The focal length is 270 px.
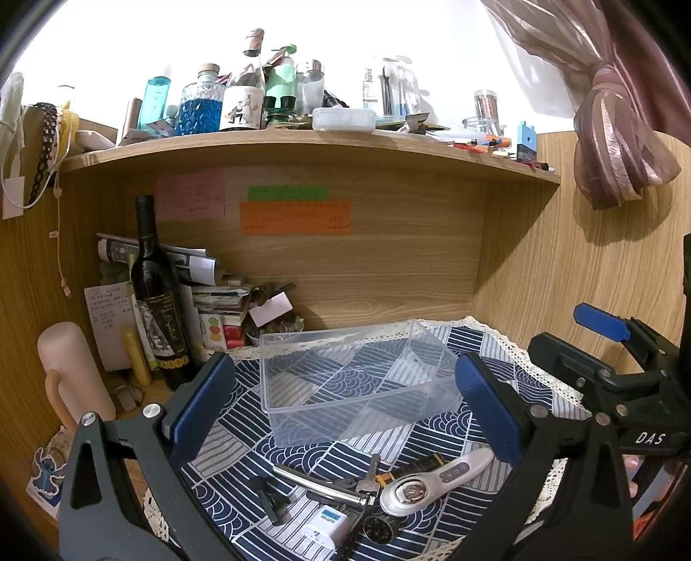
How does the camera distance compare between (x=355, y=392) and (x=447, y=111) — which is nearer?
(x=355, y=392)

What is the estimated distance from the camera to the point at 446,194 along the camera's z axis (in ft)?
1.68

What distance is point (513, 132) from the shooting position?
35.7 cm

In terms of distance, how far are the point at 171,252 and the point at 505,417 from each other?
0.41m

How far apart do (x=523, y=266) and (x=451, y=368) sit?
267mm

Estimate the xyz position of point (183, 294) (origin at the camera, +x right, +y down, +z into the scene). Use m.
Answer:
(-0.238, 0.022, 0.338)

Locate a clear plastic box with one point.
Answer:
(354, 380)

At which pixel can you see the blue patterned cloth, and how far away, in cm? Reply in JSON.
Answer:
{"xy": [302, 449], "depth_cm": 26.0}

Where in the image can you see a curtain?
(622, 143)

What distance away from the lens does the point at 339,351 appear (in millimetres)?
441

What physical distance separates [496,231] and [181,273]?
0.61m

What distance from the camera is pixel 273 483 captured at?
210mm

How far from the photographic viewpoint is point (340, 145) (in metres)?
0.25

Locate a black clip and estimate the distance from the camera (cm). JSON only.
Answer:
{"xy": [270, 496], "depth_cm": 19.2}

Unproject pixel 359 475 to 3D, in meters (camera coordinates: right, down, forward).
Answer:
(0.016, 0.213, 0.230)

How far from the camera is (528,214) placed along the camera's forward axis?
0.41 m

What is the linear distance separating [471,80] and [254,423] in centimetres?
80.8

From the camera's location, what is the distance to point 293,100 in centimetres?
30.7

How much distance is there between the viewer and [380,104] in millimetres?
398

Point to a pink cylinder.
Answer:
(69, 371)

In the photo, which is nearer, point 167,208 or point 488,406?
point 488,406

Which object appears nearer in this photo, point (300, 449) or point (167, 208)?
point (300, 449)

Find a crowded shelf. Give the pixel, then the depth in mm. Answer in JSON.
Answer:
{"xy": [302, 147], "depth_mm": 266}
